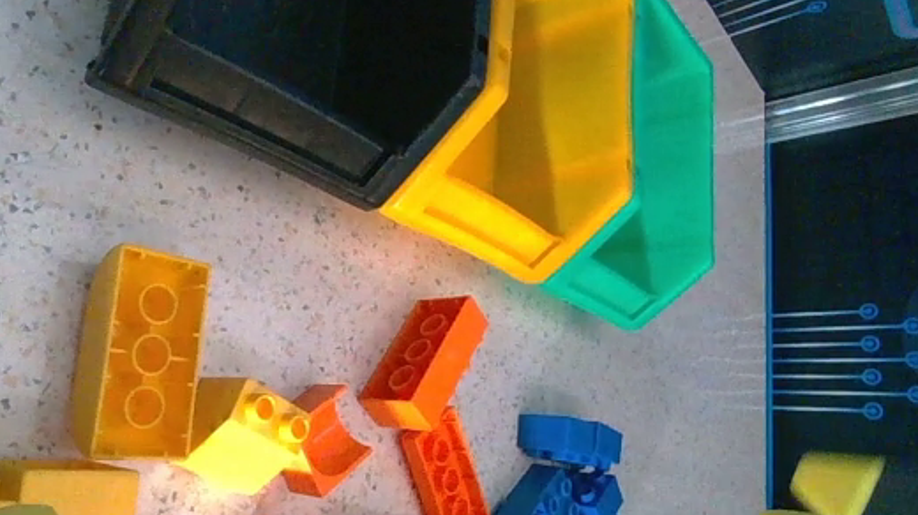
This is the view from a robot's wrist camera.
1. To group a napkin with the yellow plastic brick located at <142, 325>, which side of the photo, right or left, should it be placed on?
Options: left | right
left
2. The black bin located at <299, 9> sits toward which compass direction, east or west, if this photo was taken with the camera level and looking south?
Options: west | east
east
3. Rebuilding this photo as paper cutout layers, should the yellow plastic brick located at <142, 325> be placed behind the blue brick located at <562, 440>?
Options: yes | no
no
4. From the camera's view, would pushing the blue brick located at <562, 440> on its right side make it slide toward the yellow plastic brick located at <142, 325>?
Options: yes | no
yes
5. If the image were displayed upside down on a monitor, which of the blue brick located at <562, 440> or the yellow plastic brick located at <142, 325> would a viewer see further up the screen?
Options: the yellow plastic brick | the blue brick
the blue brick
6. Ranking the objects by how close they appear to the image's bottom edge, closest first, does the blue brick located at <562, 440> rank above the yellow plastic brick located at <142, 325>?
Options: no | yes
yes
